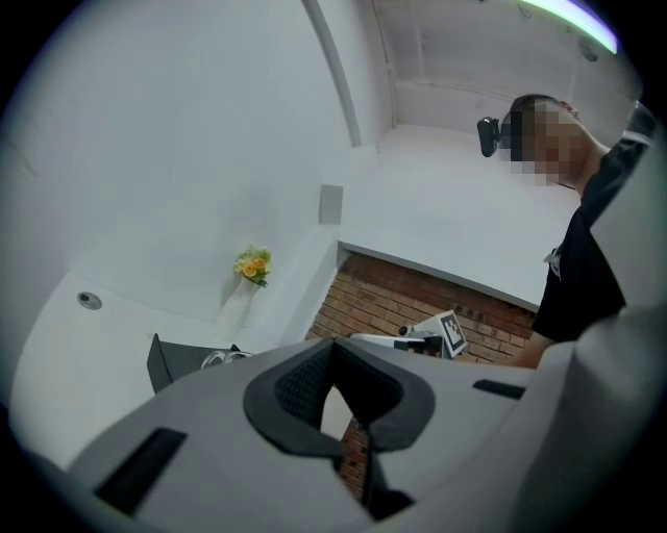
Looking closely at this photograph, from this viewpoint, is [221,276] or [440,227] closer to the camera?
[221,276]

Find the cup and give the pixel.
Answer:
(219, 359)

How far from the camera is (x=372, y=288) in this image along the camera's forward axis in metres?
0.869

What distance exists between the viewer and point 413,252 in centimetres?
73.2

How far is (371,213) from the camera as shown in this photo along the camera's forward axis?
35.34 inches

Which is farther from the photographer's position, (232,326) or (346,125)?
(346,125)

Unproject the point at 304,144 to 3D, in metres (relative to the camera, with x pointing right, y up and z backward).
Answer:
(-0.138, 0.579, -0.633)

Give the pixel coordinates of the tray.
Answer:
(166, 363)

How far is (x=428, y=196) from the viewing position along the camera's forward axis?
0.834 m

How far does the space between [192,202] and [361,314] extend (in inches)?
34.16

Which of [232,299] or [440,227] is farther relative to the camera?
[440,227]

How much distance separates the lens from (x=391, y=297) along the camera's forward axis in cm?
81.8

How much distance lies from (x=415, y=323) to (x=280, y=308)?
68.6 centimetres

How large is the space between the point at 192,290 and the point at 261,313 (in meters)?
0.362

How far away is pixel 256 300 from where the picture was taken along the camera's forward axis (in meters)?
0.689

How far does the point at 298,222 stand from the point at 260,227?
0.738ft

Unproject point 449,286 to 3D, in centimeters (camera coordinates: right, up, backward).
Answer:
(62.6, -11.6, -73.6)

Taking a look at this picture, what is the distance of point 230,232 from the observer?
0.500m

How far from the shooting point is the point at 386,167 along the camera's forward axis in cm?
104.4
